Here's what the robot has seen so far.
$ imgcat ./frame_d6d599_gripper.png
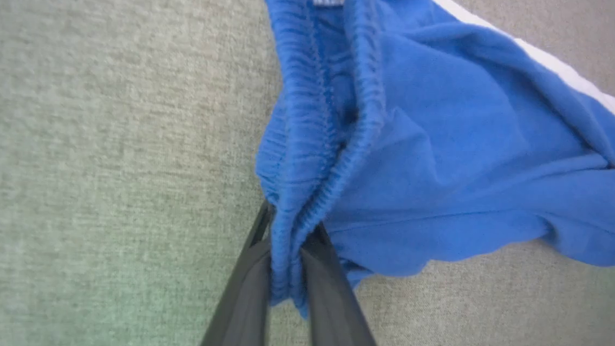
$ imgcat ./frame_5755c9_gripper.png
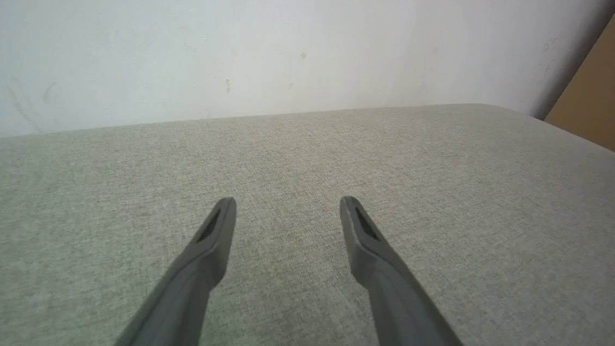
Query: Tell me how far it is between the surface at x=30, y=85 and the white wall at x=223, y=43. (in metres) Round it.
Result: 0.24
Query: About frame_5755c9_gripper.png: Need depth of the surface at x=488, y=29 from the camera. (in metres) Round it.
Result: 0.60
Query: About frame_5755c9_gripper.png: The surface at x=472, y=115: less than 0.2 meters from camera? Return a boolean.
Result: False
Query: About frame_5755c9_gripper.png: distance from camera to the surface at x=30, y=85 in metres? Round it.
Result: 0.30
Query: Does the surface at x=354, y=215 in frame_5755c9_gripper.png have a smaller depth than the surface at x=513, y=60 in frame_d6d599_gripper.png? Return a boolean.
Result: True
